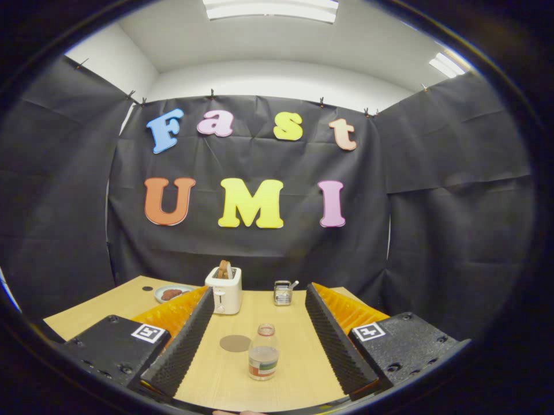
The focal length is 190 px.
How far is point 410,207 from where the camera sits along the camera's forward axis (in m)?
0.952

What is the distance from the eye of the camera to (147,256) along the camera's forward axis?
2.905 ft

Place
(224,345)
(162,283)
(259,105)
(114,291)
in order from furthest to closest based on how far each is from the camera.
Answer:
(259,105)
(162,283)
(114,291)
(224,345)

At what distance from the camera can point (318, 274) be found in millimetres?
999

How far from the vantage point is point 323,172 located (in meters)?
1.096

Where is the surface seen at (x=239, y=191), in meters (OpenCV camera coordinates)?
(-0.201, -0.104, 1.013)

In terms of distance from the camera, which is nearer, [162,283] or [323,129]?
[162,283]

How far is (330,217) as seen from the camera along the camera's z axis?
3.431 ft

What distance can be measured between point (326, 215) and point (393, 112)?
3.476 feet

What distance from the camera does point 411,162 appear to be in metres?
0.930

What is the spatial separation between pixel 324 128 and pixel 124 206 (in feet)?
4.665

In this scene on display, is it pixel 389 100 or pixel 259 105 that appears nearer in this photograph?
pixel 259 105

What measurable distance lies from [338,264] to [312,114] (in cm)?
113.7

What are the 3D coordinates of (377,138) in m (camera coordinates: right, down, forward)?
(0.767, -0.593, 1.189)

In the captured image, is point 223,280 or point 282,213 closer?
point 223,280

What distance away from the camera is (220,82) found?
1209mm

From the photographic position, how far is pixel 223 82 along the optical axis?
121.1 centimetres

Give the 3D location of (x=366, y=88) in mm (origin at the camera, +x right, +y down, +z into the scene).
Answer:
(943, -1375, 1364)

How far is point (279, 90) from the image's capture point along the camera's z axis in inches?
48.58

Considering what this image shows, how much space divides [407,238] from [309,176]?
75.3 cm

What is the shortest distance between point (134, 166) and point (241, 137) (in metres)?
0.730

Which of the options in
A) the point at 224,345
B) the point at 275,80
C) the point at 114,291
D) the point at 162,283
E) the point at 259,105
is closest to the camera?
the point at 224,345

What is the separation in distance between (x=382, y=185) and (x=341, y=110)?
0.721 m
